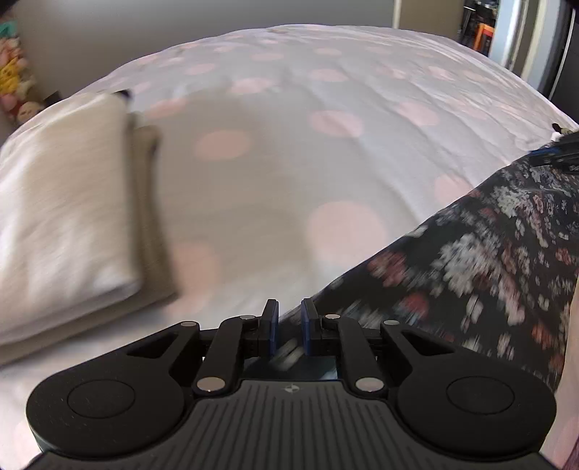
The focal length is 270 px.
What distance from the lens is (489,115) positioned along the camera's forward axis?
0.371m

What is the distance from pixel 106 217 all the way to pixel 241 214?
12.1 cm

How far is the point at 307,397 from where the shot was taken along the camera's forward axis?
0.188ft

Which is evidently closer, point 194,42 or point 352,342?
point 352,342

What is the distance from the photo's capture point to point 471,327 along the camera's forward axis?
164 mm

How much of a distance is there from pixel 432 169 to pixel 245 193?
21.4cm

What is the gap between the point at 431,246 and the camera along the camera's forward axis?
20.0cm

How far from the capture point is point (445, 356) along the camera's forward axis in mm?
66

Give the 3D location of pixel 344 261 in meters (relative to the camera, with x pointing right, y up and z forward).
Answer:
(0.044, -0.015, 0.217)

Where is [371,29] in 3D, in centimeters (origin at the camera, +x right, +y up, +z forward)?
(29.3, 77.0, 72.6)

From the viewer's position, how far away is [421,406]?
4.9 cm

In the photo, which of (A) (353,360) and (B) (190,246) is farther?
(B) (190,246)

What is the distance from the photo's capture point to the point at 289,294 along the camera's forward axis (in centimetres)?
20.3

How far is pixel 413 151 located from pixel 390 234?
0.139 meters

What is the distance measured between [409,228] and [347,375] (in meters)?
0.199

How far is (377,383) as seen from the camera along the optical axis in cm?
6.1

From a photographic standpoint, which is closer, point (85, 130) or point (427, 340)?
point (427, 340)

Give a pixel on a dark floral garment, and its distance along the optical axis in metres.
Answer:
[470, 260], 0.192 metres
